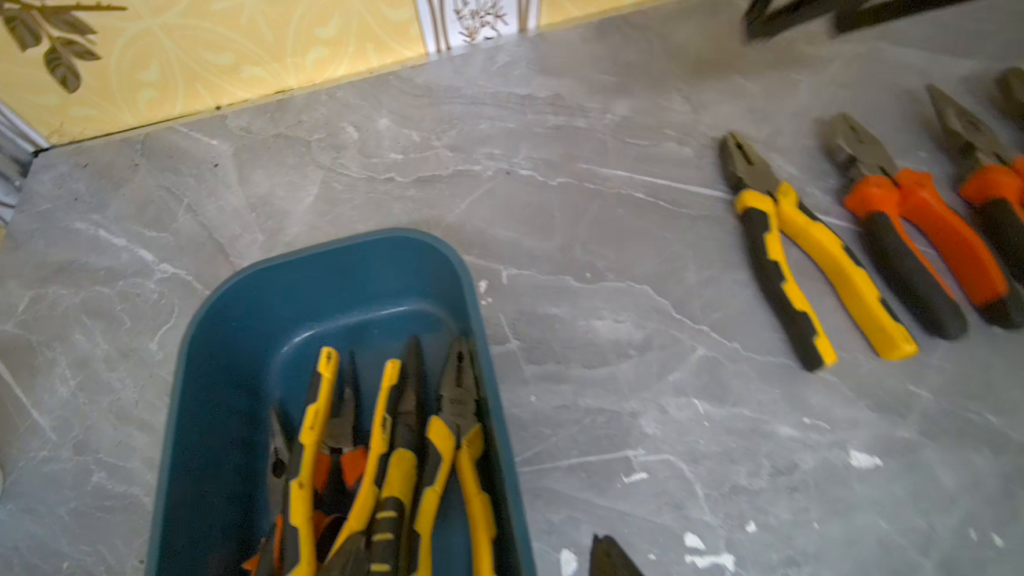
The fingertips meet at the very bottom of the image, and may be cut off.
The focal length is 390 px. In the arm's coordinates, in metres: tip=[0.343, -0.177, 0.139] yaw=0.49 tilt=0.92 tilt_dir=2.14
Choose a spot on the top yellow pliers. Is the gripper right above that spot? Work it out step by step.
Top yellow pliers: at (459, 409)
Going straight down, the gripper lands at: (493, 546)
Error right in the picture ≈ -0.018 m
Error up in the picture ≈ 0.066 m
Picture right, in the arm's axes = (cos(yaw), sin(yaw)) = (cos(0.49), sin(0.49)) = (0.882, 0.471)
Picture up, in the arm's axes = (-sin(yaw), cos(yaw)) = (-0.471, 0.882)
Move = error right × picture right + error up × picture up = -0.018 × (0.882, 0.471) + 0.066 × (-0.471, 0.882) = (-0.047, 0.050) m
New position = tip + move = (0.343, -0.177) + (-0.047, 0.050) = (0.296, -0.127) m
Length of the move = √((-0.047)² + 0.050²) = 0.069 m
Lined up (within 0.02 m)? 0.069 ≥ 0.02, so no
